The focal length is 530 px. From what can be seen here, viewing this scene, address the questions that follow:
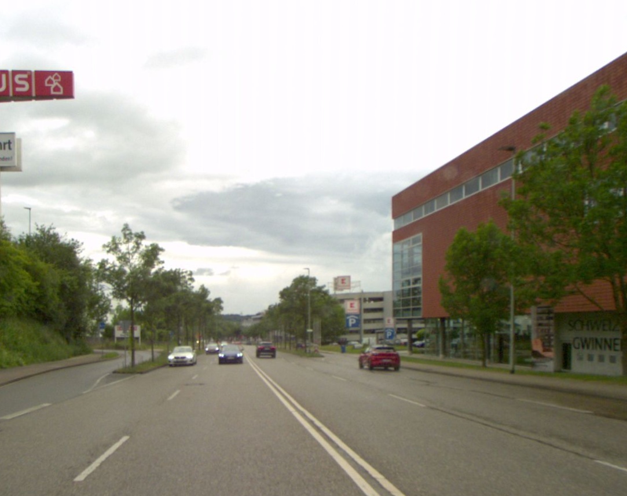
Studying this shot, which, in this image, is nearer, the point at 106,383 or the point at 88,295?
the point at 106,383

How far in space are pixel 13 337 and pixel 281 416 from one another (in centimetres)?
2871

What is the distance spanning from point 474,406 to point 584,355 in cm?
2657

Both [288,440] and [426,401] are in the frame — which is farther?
[426,401]

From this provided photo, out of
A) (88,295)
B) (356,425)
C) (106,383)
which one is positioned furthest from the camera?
(88,295)

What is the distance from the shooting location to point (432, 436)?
9.22 meters

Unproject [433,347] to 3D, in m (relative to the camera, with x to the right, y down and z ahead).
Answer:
(12.21, 10.70, 57.51)

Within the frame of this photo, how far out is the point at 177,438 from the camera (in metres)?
8.57

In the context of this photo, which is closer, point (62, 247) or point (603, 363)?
point (603, 363)

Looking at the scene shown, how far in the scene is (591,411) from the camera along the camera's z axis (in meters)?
13.5

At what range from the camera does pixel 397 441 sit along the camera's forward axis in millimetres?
8466

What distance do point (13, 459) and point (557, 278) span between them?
724 inches

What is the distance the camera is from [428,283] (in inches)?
2125

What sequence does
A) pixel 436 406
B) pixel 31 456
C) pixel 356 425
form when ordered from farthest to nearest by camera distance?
1. pixel 436 406
2. pixel 356 425
3. pixel 31 456

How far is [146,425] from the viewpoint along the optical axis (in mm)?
10137

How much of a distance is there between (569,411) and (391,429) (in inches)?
224

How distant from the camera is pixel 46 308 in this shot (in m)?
40.9

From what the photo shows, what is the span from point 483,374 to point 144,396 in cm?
1628

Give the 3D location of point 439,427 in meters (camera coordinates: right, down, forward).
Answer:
(2.33, 3.43, 10.09)

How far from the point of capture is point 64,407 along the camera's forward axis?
13.2 m

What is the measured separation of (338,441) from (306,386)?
1034 cm

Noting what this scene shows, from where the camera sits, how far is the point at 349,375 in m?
25.2

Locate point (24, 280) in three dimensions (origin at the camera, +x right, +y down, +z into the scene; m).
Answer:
(-21.50, 2.14, 36.45)
